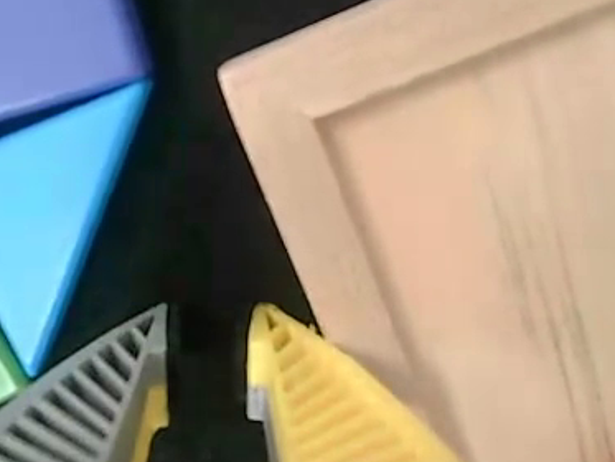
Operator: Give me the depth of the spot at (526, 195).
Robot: approx. 11.3 cm
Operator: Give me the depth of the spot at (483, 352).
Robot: approx. 12.2 cm
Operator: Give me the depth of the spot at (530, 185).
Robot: approx. 11.2 cm
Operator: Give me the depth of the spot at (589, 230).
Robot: approx. 11.5 cm
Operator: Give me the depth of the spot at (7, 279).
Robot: approx. 11.1 cm
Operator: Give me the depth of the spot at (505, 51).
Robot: approx. 10.5 cm
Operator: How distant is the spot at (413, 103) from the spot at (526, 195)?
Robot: approx. 2.2 cm
